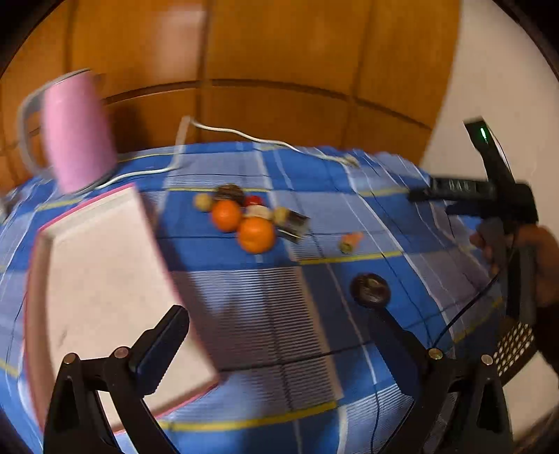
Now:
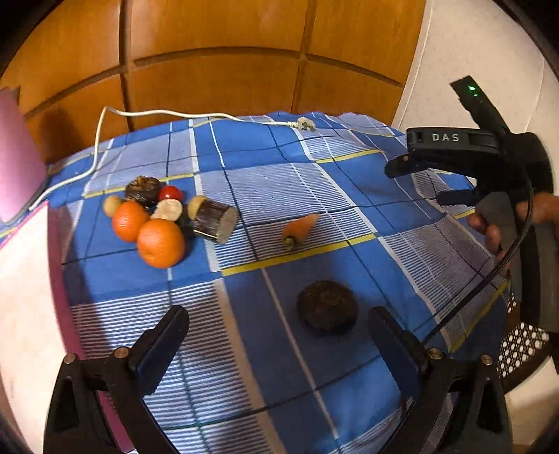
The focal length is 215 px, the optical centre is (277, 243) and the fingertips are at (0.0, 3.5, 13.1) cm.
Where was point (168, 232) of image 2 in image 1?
[267, 228]
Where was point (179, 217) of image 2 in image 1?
[272, 219]
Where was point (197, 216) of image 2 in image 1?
[284, 220]
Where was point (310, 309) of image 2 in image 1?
[360, 290]
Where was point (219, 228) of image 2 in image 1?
[300, 231]
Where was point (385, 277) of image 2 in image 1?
[408, 280]
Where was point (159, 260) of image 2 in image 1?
[257, 246]
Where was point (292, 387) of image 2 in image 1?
[349, 340]
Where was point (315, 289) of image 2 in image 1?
[364, 277]
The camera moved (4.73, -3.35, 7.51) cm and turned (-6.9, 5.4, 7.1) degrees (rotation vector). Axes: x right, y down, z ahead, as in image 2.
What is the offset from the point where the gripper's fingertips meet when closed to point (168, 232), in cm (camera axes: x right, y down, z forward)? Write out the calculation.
In image 1: (267, 228)
Lens distortion: too large to triangulate
Depth by eye ≈ 14.7 cm
Right of the camera ≈ -8.2 cm
Down from the camera ≈ -0.8 cm
Offset = (right, down, depth) - fingertips = (-8.2, -0.8, 14.7) - (0.0, 3.5, 13.1) = (-8.2, -4.3, 1.6) cm
If I closed now, would that point be between the fingertips? no
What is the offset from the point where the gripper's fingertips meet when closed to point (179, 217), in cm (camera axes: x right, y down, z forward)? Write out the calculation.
In image 1: (272, 219)
Lens distortion: too large to triangulate
Depth by eye ≈ 17.7 cm
Right of the camera ≈ -8.7 cm
Down from the camera ≈ -2.3 cm
Offset = (right, down, depth) - fingertips = (-8.7, -2.3, 17.7) - (0.0, 3.5, 13.1) = (-8.7, -5.8, 4.6) cm
If I closed now, would that point be between the fingertips? no
